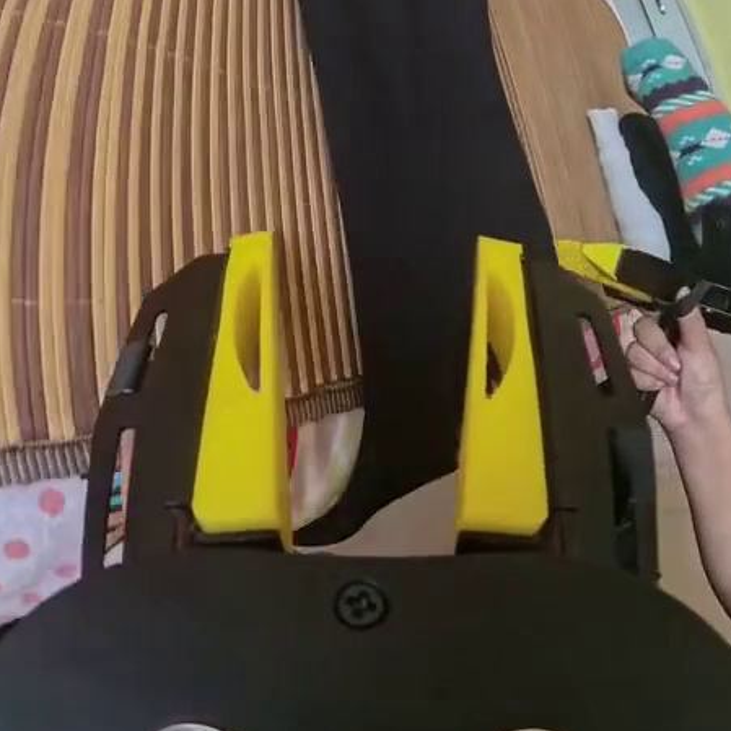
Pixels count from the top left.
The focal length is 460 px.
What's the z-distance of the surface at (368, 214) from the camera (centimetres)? Approximately 22.1 centimetres.
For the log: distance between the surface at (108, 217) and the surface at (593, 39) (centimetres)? approx 96.6 centimetres
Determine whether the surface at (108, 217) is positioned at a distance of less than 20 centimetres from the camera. Yes.
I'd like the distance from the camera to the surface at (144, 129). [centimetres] About 13.9 centimetres.
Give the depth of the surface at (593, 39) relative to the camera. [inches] Approximately 26.8 inches.
